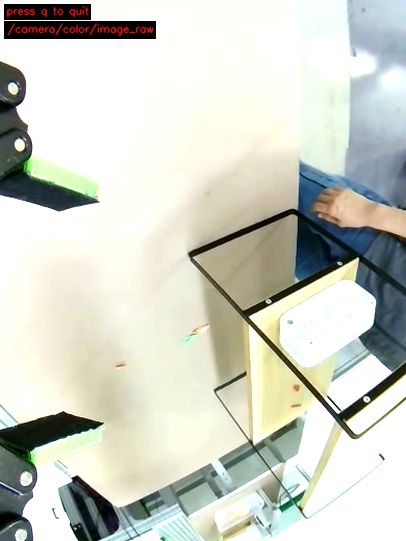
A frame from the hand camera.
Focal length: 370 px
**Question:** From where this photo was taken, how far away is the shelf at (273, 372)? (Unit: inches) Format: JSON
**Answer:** {"estimate_in": 23.3}

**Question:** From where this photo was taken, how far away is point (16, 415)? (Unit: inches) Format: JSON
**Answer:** {"estimate_in": 22.6}

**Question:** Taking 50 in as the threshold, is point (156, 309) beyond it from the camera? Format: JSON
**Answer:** {"estimate": false}

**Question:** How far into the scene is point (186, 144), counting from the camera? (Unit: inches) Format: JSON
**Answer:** {"estimate_in": 19.4}

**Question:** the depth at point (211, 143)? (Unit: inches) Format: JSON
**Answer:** {"estimate_in": 20.1}

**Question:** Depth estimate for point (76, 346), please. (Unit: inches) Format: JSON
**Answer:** {"estimate_in": 22.6}

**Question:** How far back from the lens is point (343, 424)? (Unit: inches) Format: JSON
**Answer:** {"estimate_in": 13.7}

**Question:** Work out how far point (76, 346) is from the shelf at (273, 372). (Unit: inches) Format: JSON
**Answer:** {"estimate_in": 12.8}

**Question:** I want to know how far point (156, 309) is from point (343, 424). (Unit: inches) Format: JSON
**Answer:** {"estimate_in": 14.5}

